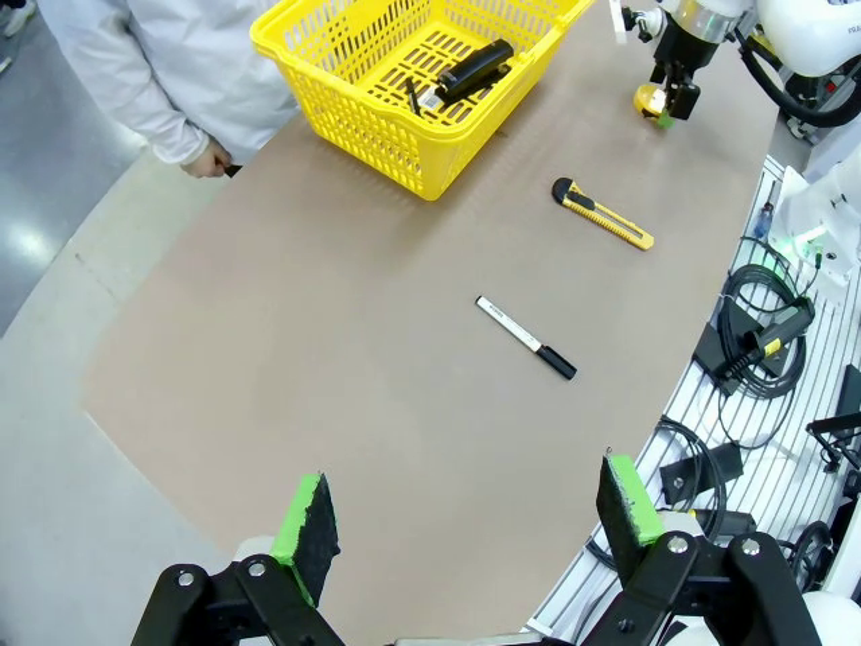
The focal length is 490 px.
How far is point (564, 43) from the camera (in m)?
0.656
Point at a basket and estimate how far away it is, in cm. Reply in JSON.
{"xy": [347, 54], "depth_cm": 54.1}
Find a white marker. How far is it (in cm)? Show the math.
Pixel: (557, 362)
Edge pixels: (479, 299), (573, 375)
Size in pixels = √((573 − 479)² + (375 − 299)²) = 121 px
Actual size ≈ 13.4 cm
Depth = focal length × actual size ÷ size in pixels = 490 × 13.4 ÷ 121 = 54.3 cm
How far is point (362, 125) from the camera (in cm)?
45.8
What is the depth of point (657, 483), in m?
0.637
